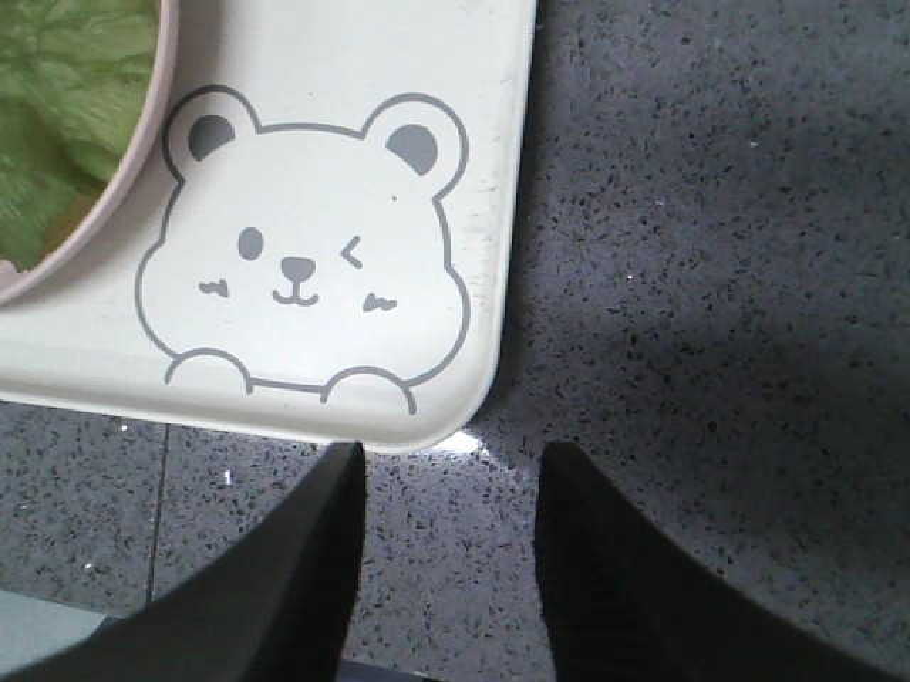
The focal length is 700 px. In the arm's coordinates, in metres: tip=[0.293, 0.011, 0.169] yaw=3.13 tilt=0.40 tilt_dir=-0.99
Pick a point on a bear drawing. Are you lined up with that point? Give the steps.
Bear drawing: pixel (299, 263)
Going straight down, the gripper lands at: (521, 404)
Gap right in the picture: about -0.072 m
Gap up in the picture: about 0.042 m
Picture right, in the arm's axes = (cos(yaw), sin(yaw)) = (cos(3.13), sin(3.13)) = (-1.000, 0.012)
Picture up, in the arm's axes = (-sin(yaw), cos(yaw)) = (-0.012, -1.000)
Move = gap right * picture right + gap up * picture up = -0.072 * (-1.000, 0.012) + 0.042 * (-0.012, -1.000) = (0.071, -0.043) m
Target = tip + move = (0.293, 0.011) + (0.071, -0.043) = (0.364, -0.032) m
Length of the move = sqrt(0.071^2 + (-0.043)^2) = 0.083 m
Lined up (within 0.02 m)? 0.083 >= 0.02, so no
